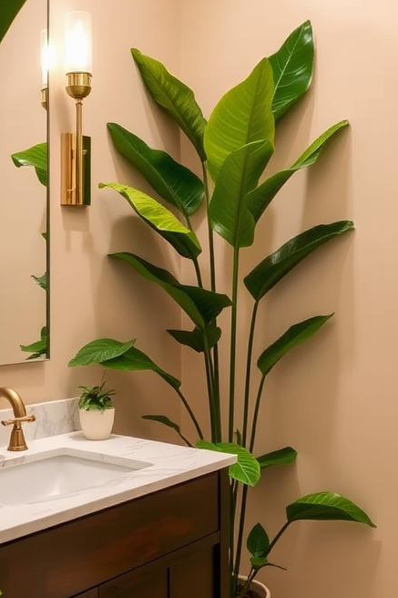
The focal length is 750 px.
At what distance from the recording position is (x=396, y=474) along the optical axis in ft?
7.39

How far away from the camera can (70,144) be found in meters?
2.27

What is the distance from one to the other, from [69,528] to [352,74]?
161 centimetres

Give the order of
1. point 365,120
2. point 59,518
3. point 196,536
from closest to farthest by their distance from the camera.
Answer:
point 59,518 → point 196,536 → point 365,120

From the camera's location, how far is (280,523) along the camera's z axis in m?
2.51

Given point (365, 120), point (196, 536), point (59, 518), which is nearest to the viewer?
point (59, 518)

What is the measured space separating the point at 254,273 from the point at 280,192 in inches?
13.2

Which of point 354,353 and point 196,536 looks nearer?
point 196,536

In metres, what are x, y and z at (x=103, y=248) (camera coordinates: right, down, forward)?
(-0.31, -0.16, 2.42)

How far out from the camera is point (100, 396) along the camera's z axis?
2.14 m

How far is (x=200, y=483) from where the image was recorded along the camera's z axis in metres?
1.85

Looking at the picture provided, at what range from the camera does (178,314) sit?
2.73m

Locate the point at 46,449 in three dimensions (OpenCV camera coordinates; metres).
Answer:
(-0.41, 0.41, 2.00)

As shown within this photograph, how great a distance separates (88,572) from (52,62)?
1.45 metres

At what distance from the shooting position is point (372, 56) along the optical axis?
232 cm

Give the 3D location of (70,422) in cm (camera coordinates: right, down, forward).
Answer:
(-39, 37, 224)

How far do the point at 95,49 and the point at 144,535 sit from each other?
1.53 meters

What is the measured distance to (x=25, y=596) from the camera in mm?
1381

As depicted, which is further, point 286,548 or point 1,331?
point 286,548

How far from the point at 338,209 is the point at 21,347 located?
41.7 inches

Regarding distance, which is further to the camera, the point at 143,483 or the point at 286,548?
the point at 286,548

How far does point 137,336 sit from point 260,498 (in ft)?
2.27

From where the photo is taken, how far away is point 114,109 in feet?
8.11
